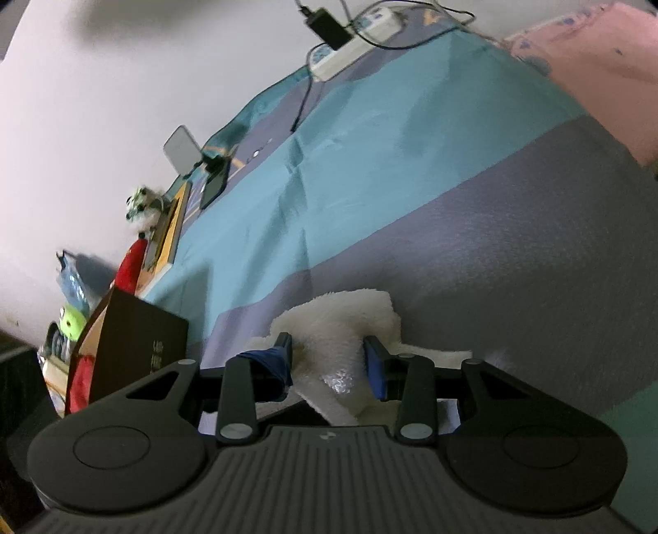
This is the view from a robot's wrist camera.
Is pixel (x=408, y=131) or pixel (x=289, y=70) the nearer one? pixel (x=408, y=131)
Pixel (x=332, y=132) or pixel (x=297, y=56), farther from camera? pixel (x=297, y=56)
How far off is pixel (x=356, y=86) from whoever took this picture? 13.1 inches
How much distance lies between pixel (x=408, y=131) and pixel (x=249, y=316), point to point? 8.7 inches
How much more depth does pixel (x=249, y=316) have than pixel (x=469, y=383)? 8.0 inches
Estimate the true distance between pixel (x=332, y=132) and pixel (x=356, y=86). 3.2 inches
